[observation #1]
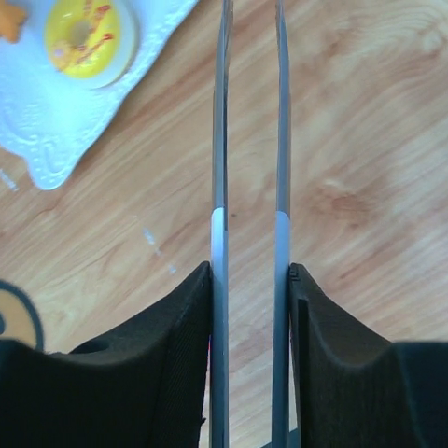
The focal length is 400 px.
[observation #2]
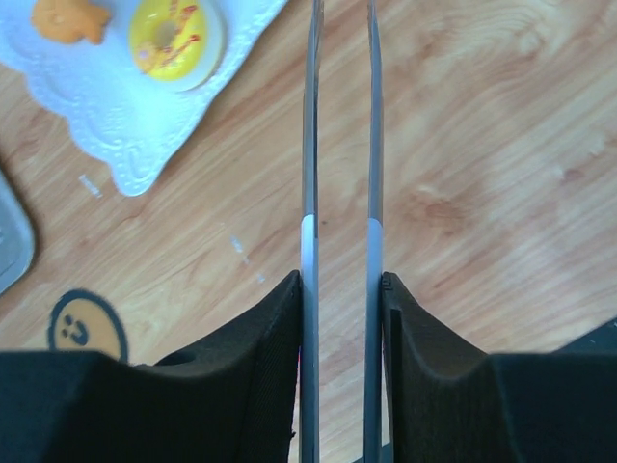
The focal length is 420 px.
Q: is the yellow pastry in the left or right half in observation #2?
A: Left
